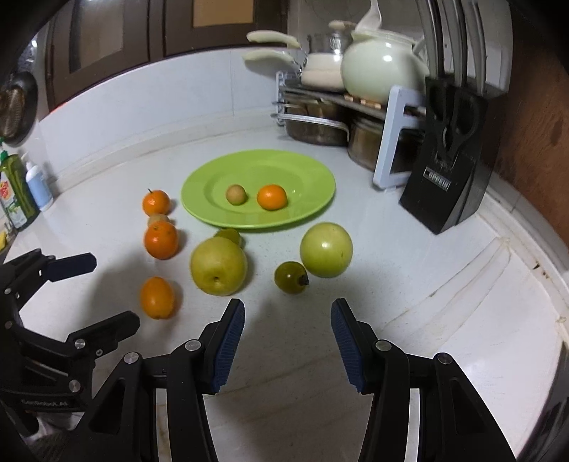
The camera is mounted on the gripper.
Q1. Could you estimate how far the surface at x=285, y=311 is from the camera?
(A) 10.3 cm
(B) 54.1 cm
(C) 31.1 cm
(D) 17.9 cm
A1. D

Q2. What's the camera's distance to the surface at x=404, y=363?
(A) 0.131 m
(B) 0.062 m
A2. B

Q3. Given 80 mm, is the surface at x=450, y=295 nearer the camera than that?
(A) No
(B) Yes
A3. A

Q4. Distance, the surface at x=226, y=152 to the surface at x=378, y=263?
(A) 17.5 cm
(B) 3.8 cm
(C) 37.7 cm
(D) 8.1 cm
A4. C

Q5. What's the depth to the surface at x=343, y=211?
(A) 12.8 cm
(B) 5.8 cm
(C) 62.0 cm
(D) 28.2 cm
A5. D

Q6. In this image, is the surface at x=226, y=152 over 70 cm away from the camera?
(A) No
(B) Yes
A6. A

